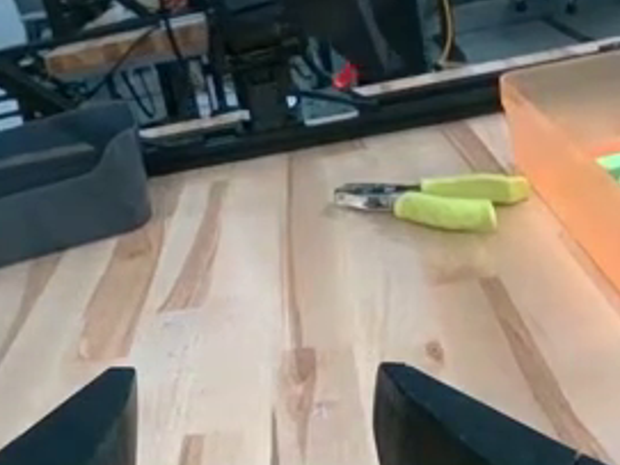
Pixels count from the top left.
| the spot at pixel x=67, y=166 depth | 0.663m |
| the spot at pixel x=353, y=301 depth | 0.454m |
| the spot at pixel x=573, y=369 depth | 0.364m |
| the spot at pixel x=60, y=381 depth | 0.420m |
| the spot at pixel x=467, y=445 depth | 0.084m |
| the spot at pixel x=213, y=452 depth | 0.343m |
